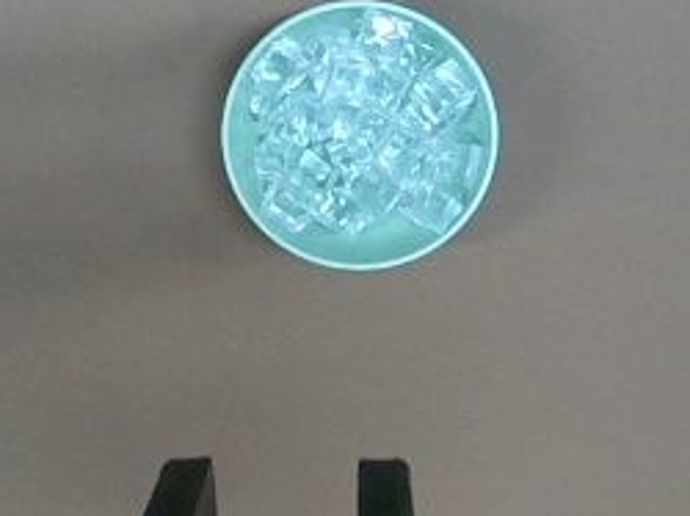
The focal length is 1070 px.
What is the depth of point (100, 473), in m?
0.620
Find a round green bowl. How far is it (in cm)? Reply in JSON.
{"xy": [393, 241], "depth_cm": 54.0}
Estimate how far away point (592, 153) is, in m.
0.573
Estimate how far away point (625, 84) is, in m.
0.565
